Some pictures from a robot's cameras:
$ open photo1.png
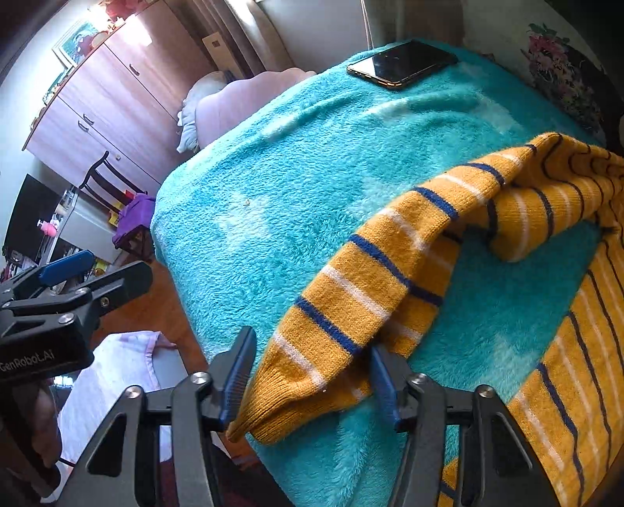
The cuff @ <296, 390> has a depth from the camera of 3.7 in.
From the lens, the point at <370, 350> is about 4.0 in away.
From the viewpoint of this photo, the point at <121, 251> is 53.6 in away.
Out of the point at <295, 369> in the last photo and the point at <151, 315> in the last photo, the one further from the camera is the point at <151, 315> in the last photo.
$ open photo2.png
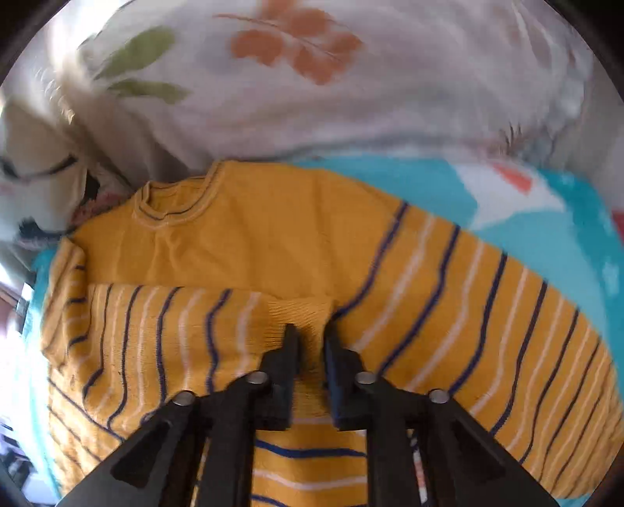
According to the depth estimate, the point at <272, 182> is 6.9 in from the camera.
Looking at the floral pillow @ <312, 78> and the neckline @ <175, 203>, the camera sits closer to the floral pillow.
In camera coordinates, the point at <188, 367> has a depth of 5.0 in.
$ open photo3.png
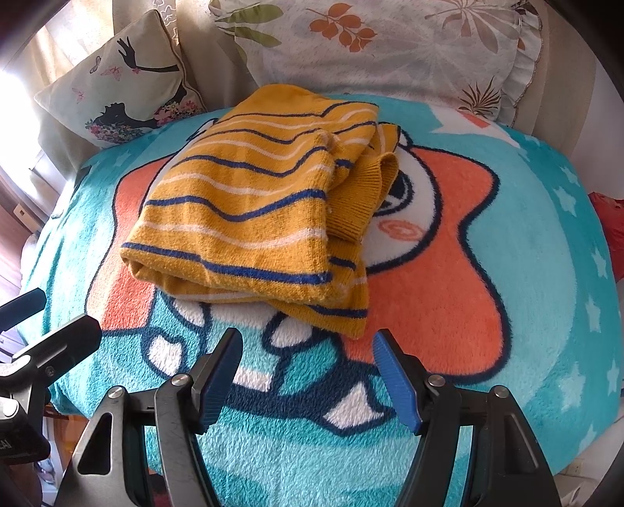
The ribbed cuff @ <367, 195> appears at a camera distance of 5.8 in.
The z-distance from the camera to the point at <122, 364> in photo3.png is 6.4 in.
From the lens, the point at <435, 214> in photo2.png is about 6.1 in away.
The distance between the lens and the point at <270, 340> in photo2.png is 4.8 in.
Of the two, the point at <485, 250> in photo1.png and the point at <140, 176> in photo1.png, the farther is the point at <140, 176> in photo1.png.
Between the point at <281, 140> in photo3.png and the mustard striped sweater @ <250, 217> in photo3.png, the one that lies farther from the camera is the point at <281, 140> in photo3.png.
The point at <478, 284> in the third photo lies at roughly 6.4 in from the camera.
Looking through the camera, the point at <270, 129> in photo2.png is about 7.2 in away.
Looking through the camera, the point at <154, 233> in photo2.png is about 7.5 in away.
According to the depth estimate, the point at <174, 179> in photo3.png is 6.7 in from the camera.
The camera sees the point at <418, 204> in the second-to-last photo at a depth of 6.4 in.
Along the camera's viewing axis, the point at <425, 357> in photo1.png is 4.7 in out.
